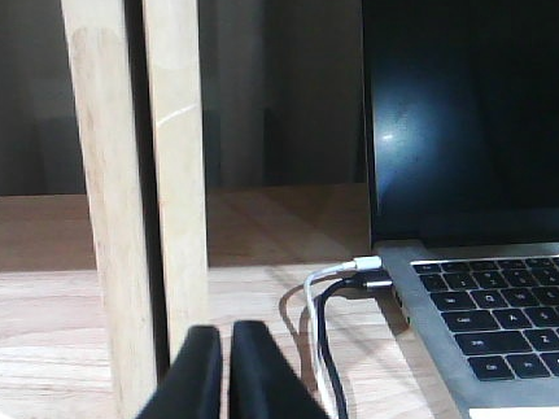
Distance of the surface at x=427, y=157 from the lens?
458 millimetres.

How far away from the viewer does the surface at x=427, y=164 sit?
458 millimetres.

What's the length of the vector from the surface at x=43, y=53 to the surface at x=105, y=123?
425 millimetres.

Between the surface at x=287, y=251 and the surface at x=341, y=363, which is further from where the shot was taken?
The surface at x=287, y=251.

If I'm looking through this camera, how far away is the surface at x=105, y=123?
218 millimetres.

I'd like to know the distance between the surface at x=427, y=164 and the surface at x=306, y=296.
132 millimetres.

